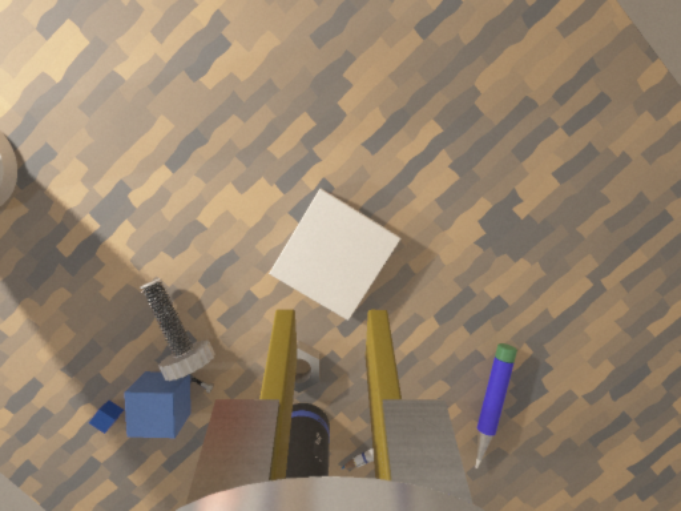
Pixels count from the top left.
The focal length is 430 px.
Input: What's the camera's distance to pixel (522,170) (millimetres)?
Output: 392 mm
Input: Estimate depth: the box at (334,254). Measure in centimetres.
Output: 38.0 cm
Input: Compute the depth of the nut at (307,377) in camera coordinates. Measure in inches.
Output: 16.1 in
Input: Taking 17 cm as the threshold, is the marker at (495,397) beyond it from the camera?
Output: yes
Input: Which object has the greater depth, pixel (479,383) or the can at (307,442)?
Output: pixel (479,383)
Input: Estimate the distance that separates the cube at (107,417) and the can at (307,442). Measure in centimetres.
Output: 20.2 cm
